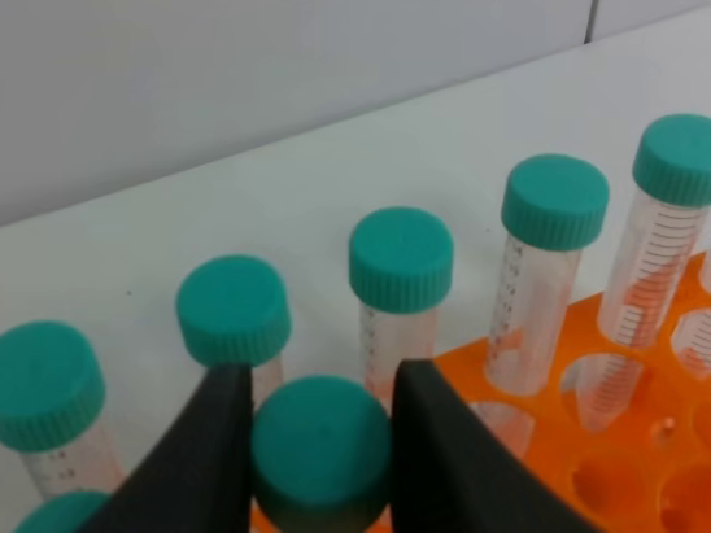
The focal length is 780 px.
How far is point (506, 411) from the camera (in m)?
0.226
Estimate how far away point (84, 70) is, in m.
0.335
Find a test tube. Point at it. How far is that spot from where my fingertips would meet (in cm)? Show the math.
Where the fingertips would meet: pixel (326, 417), depth ≈ 12.4 cm
Test tube: pixel (322, 450), depth ≈ 10.8 cm
Forward = object depth - fingertip depth = 10.8 - 12.4 = -1.6 cm
Right of the fingertips ≈ -0.1 cm
Down from the fingertips ≈ 0.1 cm
Straight-line distance = sqrt(forward^2 + right^2 + down^2) = sqrt((-1.6)^2 + (-0.1)^2 + 0.1^2) = 1.6 cm
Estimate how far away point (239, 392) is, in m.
0.108
